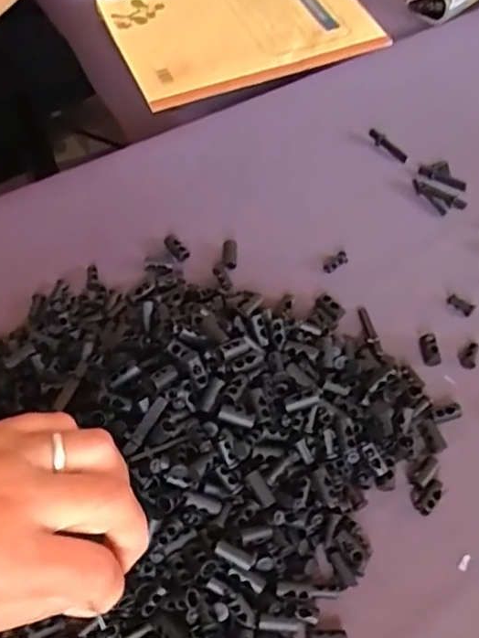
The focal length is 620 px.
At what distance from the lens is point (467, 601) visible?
30.5 cm

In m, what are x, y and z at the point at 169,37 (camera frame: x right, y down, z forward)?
(-0.061, -0.234, 0.550)

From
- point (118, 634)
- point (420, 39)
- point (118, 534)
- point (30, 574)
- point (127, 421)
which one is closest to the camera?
point (30, 574)

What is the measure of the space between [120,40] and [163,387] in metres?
0.364

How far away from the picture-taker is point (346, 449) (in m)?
0.325

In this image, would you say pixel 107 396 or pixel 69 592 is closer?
pixel 69 592

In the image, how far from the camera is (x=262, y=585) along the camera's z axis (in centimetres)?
28.1

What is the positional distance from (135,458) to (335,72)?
37.4 cm

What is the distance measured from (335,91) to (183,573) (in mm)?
386

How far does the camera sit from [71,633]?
27.2 cm

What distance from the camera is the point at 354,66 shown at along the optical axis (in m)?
0.539

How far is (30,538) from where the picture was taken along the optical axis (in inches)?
8.35

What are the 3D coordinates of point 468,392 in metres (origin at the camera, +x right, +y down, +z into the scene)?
(0.132, 0.044, 0.373)

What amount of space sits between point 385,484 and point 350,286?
0.134m

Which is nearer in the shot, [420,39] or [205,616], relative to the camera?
[205,616]

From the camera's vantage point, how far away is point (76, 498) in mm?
227

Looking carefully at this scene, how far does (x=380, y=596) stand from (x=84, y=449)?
16.7 centimetres

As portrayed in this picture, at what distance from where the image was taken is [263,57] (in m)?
0.539

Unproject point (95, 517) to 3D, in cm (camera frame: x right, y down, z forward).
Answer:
(-5.5, 7.7, 22.9)

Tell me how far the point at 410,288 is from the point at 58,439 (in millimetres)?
255

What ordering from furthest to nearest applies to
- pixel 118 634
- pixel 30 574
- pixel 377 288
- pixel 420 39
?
pixel 420 39 → pixel 377 288 → pixel 118 634 → pixel 30 574

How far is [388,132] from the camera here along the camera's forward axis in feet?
1.589

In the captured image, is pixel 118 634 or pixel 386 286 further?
pixel 386 286
